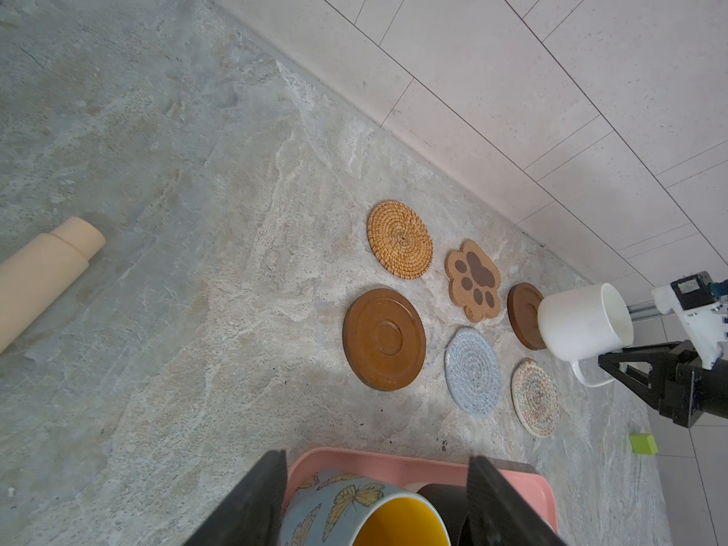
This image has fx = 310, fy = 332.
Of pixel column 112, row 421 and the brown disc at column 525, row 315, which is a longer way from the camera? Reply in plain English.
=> Farther: the brown disc at column 525, row 315
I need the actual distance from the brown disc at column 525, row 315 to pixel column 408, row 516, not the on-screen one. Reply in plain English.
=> 39.5 cm or so.
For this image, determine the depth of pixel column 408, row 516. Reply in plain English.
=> Close to 20.2 cm.
